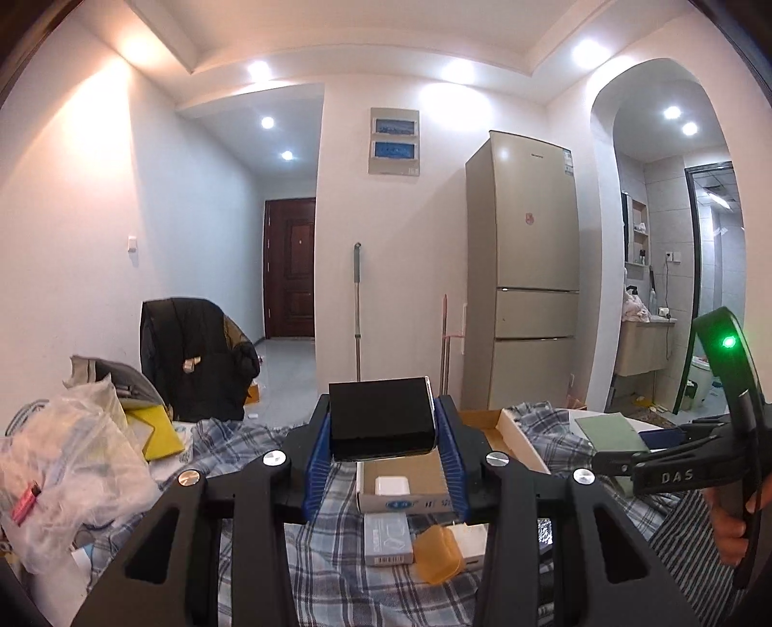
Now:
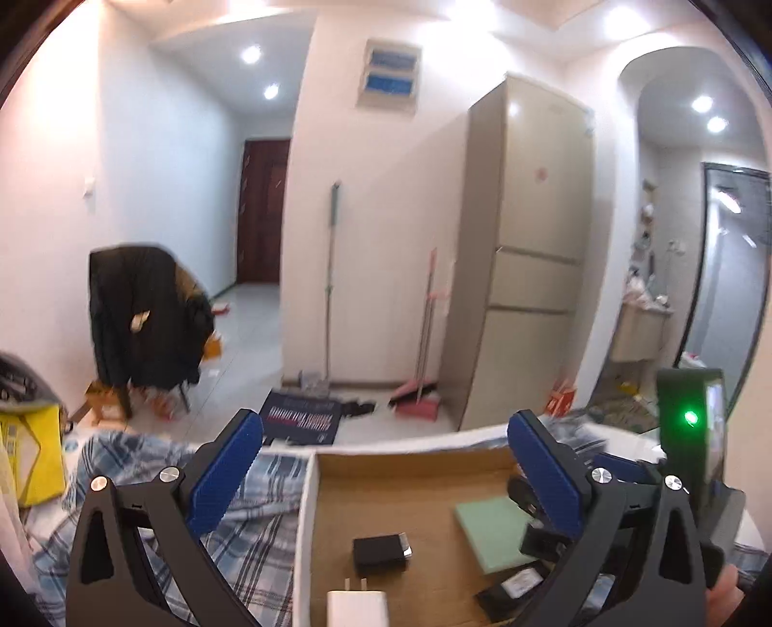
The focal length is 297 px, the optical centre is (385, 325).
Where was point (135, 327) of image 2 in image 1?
[188, 368]
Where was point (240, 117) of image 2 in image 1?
[259, 178]
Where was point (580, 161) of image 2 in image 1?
[564, 199]
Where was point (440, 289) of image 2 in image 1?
[454, 330]
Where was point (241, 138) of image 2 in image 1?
[261, 199]
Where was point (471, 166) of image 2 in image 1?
[471, 217]
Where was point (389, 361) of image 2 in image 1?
hidden
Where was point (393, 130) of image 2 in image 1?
[402, 192]
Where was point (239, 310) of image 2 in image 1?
[270, 363]
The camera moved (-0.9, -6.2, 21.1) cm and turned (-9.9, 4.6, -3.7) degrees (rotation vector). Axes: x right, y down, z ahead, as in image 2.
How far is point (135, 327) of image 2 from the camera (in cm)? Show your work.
Match in image 1: (188, 368)
Lens distortion: too large to triangulate
Depth ≈ 92.8 cm
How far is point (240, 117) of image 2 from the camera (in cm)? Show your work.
Match in image 1: (259, 178)
Lens distortion: too large to triangulate
Depth ≈ 295.8 cm
